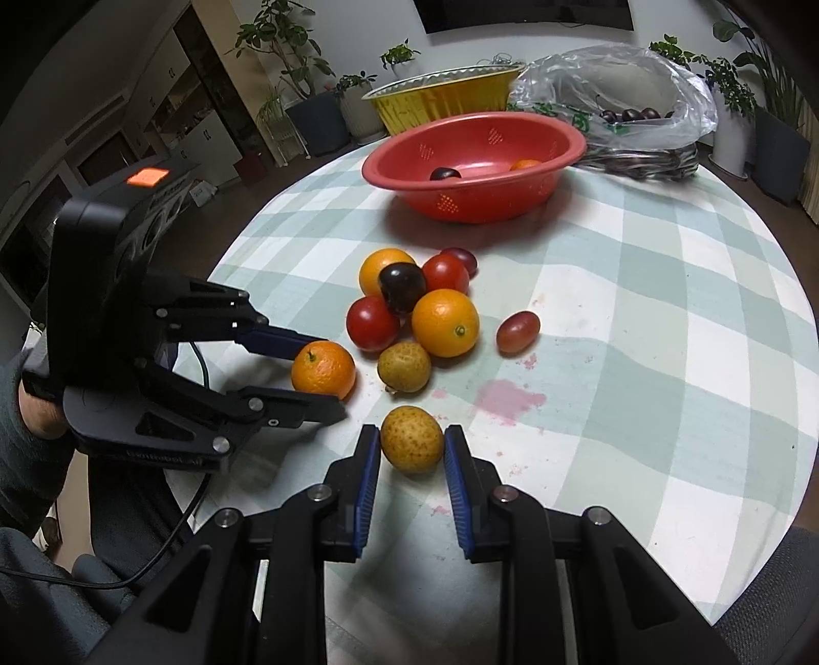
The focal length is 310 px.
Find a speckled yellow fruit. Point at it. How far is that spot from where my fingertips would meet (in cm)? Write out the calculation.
Where the fingertips would meet: pixel (413, 441), depth ≈ 12.9 cm
Speckled yellow fruit: pixel (410, 433), depth ≈ 11.5 cm
Ahead = object depth - fingertip depth = 11.5 - 12.9 = -1.4 cm
Right of the fingertips ≈ -0.1 cm
Down from the fingertips ≈ -0.7 cm
Straight-line distance = √(ahead² + right² + down²) = √((-1.4)² + (-0.1)² + (-0.7)²) = 1.6 cm
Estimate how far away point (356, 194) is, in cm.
33.7
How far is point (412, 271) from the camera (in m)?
0.162
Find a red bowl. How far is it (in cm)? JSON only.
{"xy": [476, 144], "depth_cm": 28.4}
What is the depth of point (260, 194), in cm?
213.6
